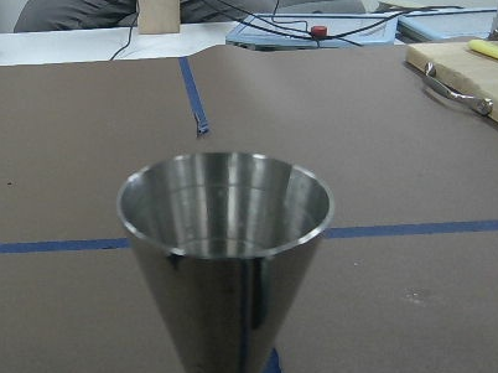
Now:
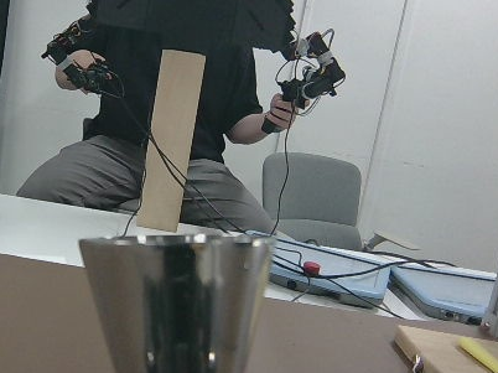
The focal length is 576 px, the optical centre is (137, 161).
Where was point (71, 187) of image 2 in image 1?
[65, 13]
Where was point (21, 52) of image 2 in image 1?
out of view
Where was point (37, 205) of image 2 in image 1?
[36, 36]
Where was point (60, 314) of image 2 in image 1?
[83, 97]
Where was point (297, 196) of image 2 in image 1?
out of view
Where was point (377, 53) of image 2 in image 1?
out of view
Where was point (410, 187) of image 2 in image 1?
out of view
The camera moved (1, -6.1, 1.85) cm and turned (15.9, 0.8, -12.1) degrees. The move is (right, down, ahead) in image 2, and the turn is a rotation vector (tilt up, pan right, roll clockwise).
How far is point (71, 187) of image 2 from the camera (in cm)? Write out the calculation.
Same point in image 1: (65, 13)
Lens distortion: small
Without the rotation = (65, 13) rotated by (-15.9, -0.8, 12.1) degrees = (74, 163)
Parallax in y = 163 - 187 = -24 px
Pixels from centre = 163 - 161 = 2 px
Depth = (focal length · move down - pixels from centre · move ahead) / parallax = (576 · (-6.1) - 2 · 1.85) / (-24) = (-3513.6 - 3.7) / (-24) = -3517.3 / (-24) = 146.6 cm
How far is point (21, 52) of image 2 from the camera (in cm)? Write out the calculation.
Same point in image 1: out of view, so can't triangulate
Depth ≈ 248.1 cm
